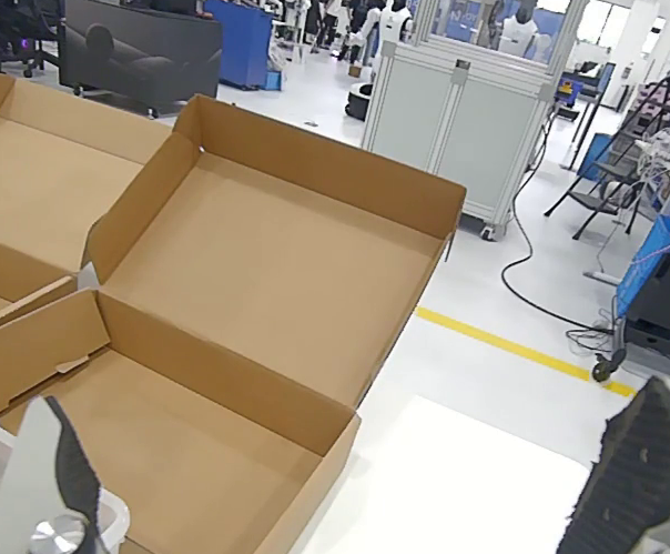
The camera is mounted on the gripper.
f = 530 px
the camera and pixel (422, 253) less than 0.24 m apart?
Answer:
no
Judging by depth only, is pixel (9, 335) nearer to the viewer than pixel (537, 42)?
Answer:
yes
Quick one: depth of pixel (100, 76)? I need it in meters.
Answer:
approx. 3.41 m
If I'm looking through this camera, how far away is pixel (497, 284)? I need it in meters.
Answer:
approx. 2.50 m
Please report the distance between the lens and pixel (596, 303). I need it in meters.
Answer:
approx. 2.54 m
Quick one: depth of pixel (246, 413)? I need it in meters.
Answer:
approx. 0.52 m
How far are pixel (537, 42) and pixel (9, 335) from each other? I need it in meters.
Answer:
approx. 3.05 m
